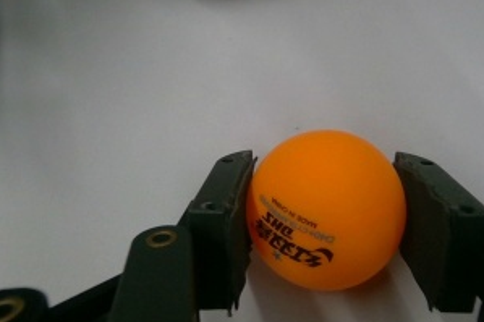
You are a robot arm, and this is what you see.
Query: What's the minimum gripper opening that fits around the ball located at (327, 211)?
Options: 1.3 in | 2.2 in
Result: 1.3 in
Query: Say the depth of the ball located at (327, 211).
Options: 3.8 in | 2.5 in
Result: 2.5 in
